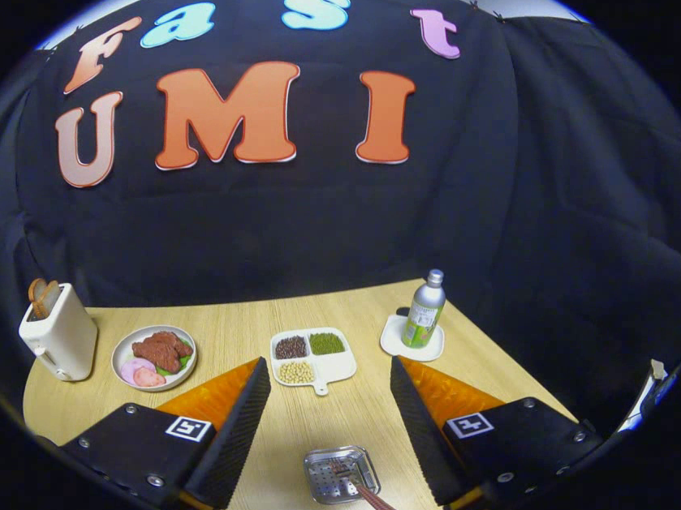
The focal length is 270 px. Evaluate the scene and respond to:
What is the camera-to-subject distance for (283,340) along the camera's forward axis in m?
0.51

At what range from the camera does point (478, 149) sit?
0.69 meters

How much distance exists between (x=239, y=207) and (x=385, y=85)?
53.1cm

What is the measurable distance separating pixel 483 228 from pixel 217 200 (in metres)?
0.83

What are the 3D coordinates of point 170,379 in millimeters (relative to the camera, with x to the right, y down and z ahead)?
(-317, 272, 370)

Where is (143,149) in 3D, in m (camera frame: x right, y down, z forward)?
(-0.495, -0.308, 0.483)

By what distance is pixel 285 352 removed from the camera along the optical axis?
475mm

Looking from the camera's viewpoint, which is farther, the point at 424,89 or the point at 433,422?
the point at 424,89

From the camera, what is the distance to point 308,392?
399 mm

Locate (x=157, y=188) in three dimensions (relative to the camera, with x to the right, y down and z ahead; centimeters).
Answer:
(-46.6, -19.7, 54.6)

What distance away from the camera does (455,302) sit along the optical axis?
94.8cm

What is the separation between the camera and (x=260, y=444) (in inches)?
11.15

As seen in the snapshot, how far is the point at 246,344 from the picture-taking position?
0.51 meters

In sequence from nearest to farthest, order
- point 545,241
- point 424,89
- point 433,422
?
point 433,422
point 424,89
point 545,241

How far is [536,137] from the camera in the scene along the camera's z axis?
1.936 ft

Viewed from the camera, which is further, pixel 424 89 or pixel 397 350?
pixel 424 89

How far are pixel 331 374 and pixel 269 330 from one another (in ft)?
0.66

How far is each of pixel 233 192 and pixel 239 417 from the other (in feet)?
2.05

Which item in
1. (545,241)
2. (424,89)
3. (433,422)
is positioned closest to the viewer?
(433,422)

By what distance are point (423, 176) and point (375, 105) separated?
0.864ft

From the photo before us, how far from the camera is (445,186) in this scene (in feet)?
2.39

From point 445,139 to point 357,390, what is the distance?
74.5 cm

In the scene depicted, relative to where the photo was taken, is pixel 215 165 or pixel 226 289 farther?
pixel 226 289
